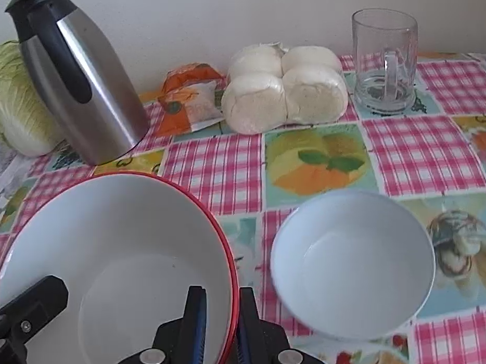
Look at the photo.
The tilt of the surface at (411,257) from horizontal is 47°.
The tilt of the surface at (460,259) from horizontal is 0°.
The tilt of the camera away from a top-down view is 44°.
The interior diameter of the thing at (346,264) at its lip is 0.104 m.
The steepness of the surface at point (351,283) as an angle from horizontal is 1°.
